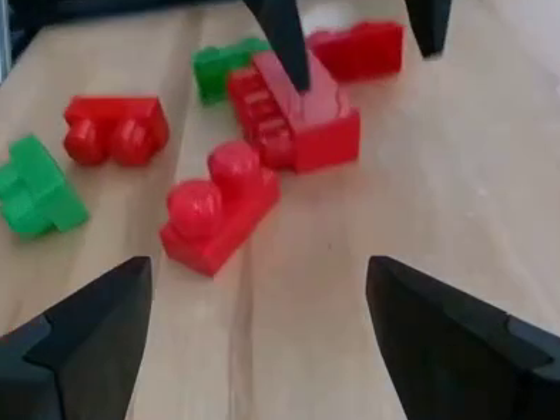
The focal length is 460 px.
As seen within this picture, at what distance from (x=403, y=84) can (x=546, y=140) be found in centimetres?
9.6

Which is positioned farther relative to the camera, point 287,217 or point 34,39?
point 34,39

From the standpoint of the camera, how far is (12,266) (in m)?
0.241

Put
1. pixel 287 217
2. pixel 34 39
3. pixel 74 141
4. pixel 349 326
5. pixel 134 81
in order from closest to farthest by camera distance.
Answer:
1. pixel 349 326
2. pixel 287 217
3. pixel 74 141
4. pixel 134 81
5. pixel 34 39

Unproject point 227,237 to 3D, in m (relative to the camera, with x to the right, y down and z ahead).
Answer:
(-0.026, 0.013, 0.228)

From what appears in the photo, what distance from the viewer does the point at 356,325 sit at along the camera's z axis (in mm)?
205

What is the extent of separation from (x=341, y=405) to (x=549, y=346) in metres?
0.125

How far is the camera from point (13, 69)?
422 millimetres

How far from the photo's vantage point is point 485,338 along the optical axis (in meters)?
0.073

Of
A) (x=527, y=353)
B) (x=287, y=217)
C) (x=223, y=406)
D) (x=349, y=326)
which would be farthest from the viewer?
(x=287, y=217)

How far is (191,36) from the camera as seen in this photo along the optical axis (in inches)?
16.79

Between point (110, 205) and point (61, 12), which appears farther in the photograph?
point (61, 12)

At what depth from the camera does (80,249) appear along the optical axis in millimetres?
246

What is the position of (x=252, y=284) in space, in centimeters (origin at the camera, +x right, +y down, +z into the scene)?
(-1.4, 3.5, 22.4)

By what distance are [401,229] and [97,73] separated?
30.0cm

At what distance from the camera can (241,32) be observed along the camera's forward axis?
16.46 inches

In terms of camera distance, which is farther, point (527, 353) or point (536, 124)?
point (536, 124)

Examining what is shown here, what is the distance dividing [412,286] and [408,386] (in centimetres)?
1.9

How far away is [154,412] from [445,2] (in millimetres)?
214

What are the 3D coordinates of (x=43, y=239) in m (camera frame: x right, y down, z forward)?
(-0.137, 0.018, 0.253)

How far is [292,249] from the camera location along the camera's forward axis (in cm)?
23.6

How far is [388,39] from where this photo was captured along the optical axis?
0.327 meters

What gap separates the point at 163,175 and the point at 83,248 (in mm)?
68
